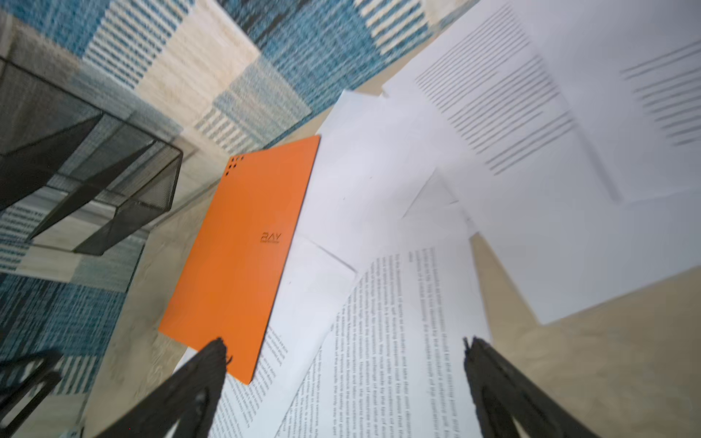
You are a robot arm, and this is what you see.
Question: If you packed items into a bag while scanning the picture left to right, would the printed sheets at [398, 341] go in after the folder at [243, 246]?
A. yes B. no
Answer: A.

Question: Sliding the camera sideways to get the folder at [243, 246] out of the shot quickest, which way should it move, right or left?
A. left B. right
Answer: B.

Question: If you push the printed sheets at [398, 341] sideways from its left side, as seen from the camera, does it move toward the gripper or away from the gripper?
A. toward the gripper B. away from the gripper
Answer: B.

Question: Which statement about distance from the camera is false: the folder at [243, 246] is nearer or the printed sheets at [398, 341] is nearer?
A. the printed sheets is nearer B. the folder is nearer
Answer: B.

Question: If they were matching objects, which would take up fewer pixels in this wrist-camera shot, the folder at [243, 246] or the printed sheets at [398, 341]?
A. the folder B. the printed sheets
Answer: A.

